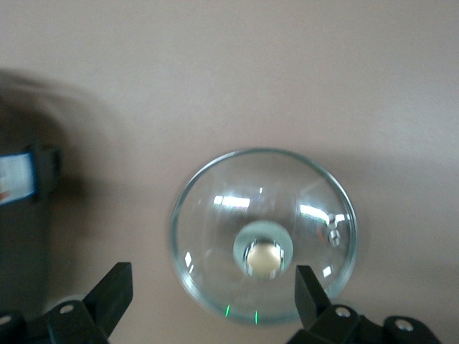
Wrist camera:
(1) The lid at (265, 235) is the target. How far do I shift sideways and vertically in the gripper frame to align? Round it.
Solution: The gripper should go 5 centimeters right and 2 centimeters down.
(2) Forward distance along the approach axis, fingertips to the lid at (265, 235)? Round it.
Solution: Estimated 15 centimeters.
